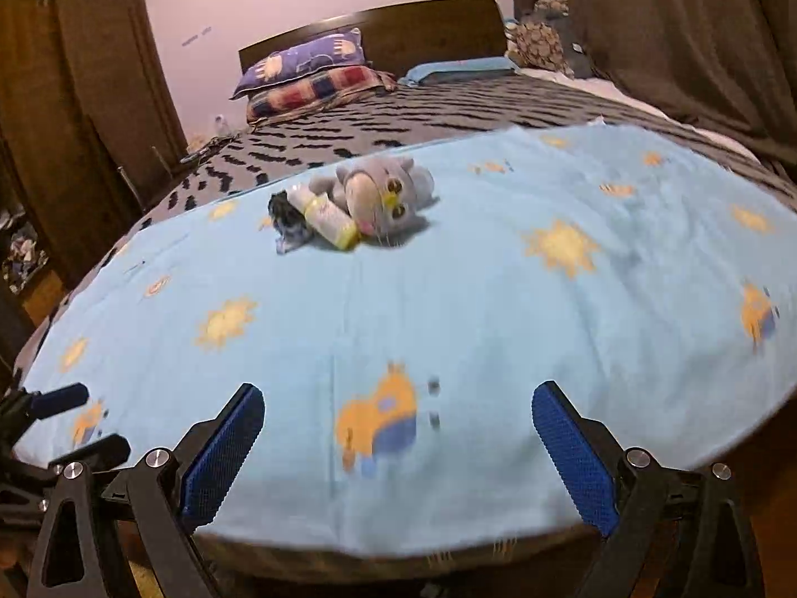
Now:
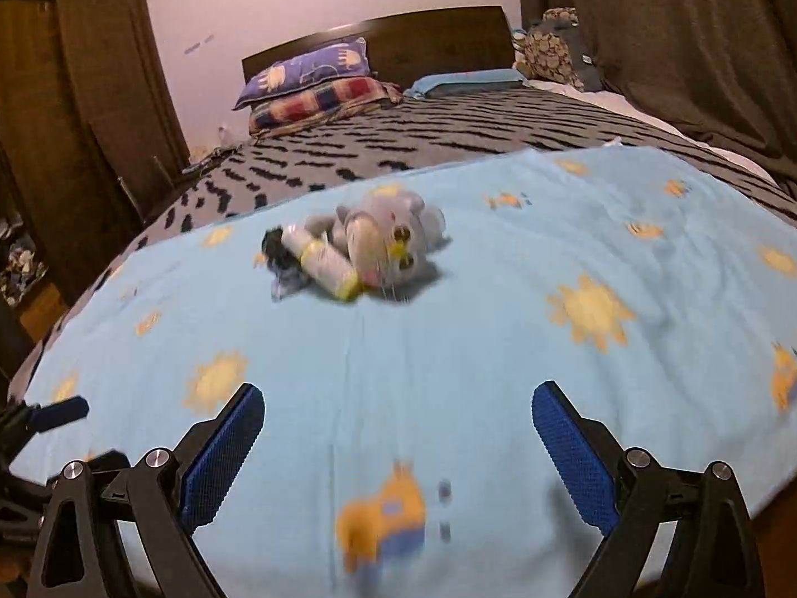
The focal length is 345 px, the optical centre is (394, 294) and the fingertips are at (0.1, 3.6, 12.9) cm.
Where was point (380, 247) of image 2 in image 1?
[375, 197]
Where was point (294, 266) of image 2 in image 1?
[298, 223]
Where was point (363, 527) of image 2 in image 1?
[360, 425]
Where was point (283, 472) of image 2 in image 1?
[288, 380]
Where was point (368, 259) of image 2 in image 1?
[364, 209]
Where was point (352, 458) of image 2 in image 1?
[351, 363]
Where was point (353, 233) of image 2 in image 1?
[352, 188]
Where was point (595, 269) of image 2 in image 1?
[568, 217]
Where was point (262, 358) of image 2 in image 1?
[270, 300]
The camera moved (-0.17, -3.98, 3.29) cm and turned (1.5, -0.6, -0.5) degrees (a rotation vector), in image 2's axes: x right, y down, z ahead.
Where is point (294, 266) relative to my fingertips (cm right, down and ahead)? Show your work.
Match in image 1: (298, 223)
Lens distortion: too large to triangulate
Estimated depth ≈ 31.7 cm
Right of the camera ≈ -9.5 cm
Down from the camera ≈ -2.6 cm
Offset = (right, down, depth) - fingertips = (-9.5, -2.6, 31.7) - (0.1, 3.6, 12.9) = (-9.6, -6.2, 18.8) cm
Is that point where the fingertips would close? no
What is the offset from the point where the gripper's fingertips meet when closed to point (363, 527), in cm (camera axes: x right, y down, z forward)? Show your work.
Match in image 1: (360, 425)
Lens distortion: too large to triangulate
Estimated depth ≈ 14.0 cm
Right of the camera ≈ -1.6 cm
Down from the camera ≈ 11.4 cm
Offset = (right, down, depth) - fingertips = (-1.6, 11.4, 14.0) - (0.1, 3.6, 12.9) = (-1.7, 7.8, 1.1) cm
Is that point where the fingertips would close? no
